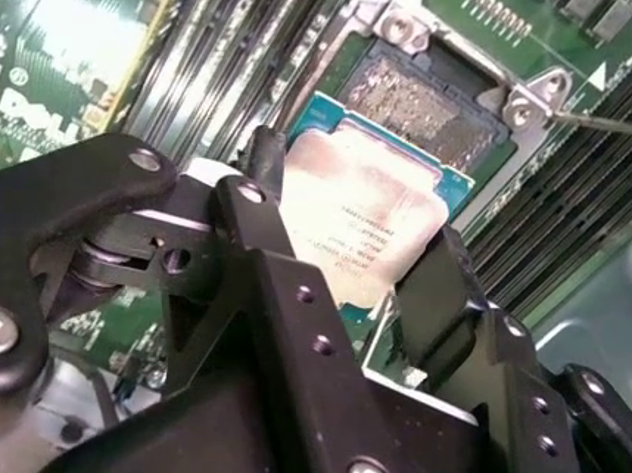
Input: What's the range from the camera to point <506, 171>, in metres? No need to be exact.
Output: 0.19
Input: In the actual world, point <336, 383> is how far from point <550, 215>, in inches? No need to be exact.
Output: 6
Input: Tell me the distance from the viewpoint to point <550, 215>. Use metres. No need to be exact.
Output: 0.20
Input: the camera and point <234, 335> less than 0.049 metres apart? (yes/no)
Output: no
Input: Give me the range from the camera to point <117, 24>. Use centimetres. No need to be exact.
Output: 17
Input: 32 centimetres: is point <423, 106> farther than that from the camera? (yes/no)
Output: no
